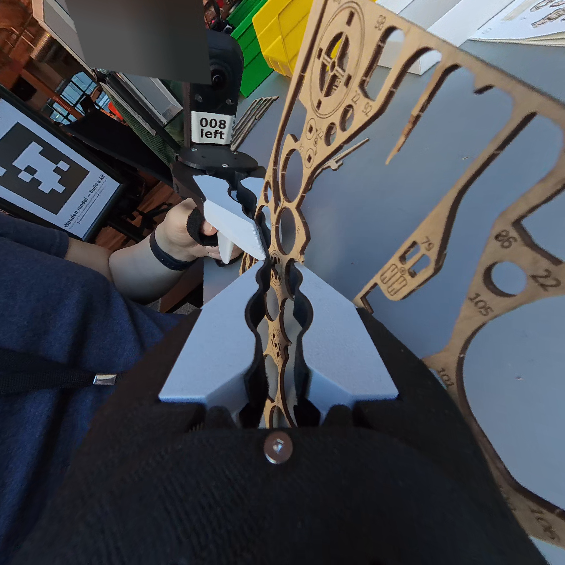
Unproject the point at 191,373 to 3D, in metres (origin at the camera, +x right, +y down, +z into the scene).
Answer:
(-0.027, 0.027, 0.070)

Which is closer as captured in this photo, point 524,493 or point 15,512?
point 524,493

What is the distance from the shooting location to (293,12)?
33.3cm

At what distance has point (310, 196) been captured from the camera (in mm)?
266

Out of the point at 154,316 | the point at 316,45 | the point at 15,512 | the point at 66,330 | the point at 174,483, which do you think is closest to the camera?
the point at 174,483

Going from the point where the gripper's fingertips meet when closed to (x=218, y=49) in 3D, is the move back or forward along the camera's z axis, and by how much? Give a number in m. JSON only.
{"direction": "forward", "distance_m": 0.020}

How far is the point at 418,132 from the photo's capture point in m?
0.22

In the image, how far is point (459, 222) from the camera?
0.16 m

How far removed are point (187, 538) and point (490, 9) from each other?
41.5cm

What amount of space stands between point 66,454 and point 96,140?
1.11 m

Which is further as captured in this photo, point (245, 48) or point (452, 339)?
point (245, 48)

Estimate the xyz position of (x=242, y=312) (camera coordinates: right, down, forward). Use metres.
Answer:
(-0.016, 0.012, 0.093)

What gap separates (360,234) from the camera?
200 mm

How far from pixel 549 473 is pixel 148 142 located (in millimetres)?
1199

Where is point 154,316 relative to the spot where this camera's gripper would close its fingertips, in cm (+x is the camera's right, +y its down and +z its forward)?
(-16.0, 5.6, 14.6)

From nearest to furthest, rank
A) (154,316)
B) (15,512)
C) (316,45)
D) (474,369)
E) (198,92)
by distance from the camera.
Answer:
(316,45), (474,369), (15,512), (198,92), (154,316)

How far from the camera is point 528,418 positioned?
0.10m

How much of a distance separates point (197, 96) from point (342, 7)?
0.532 feet

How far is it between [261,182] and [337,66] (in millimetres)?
138

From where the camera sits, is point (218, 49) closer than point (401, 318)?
No

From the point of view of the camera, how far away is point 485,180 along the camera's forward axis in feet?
0.53

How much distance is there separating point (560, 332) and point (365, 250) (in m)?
0.11

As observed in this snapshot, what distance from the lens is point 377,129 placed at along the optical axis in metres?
0.25

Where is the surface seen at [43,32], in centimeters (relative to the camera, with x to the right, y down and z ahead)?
(-441.5, -462.2, 438.8)

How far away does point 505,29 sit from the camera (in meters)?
0.21

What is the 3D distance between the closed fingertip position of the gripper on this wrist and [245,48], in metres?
0.70

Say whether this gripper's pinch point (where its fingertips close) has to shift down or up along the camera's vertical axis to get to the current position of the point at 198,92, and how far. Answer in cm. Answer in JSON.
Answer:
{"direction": "up", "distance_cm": 14.2}
